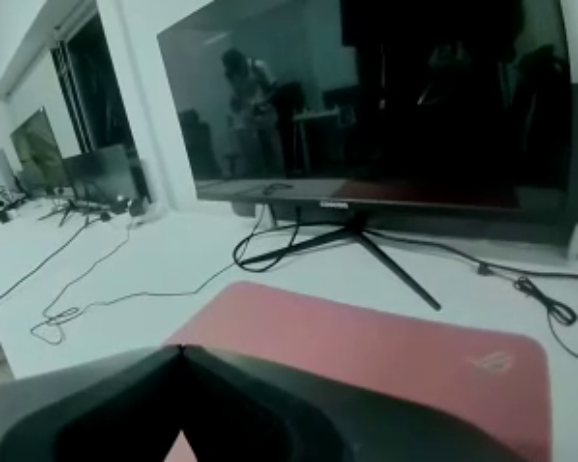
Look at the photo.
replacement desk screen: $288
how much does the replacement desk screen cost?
the replacement desk screen costs $288.
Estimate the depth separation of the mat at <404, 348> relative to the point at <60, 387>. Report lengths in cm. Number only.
29
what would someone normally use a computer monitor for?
it's used to display what a computer is showing, like text, pictures and video.
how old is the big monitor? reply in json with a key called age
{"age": "can't tell from the photo"}
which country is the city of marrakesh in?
morocco
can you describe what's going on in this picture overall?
it's a white desk with a dark, switched-off monitor on a black stand and a pinkish-red mat in front of it. loose black cables run across the desk, and more screens sit further along on the left. part of a dark gripper shows at the bottom, and a person is faintly reflected in the screen.
